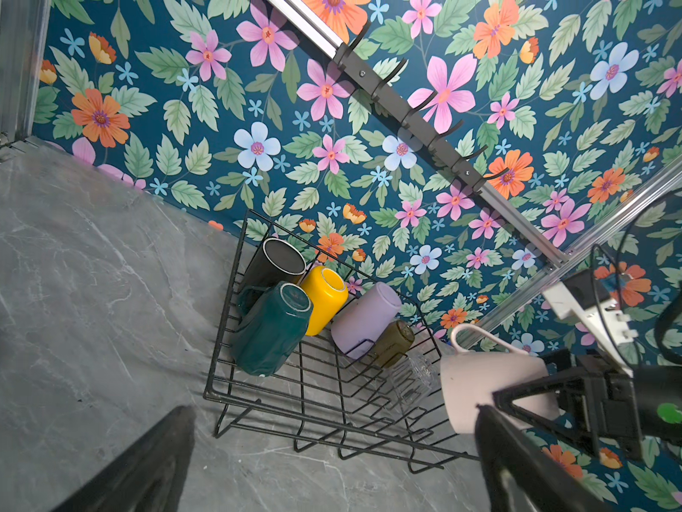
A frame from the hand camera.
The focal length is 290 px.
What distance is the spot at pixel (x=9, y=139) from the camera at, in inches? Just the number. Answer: 18.6
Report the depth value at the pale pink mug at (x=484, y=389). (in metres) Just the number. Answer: 0.307
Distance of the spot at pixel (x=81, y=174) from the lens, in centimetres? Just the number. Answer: 48.1
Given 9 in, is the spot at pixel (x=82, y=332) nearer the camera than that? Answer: No
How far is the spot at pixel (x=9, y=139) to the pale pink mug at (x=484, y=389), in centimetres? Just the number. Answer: 79.9
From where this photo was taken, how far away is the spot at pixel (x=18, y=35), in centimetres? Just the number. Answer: 41.4
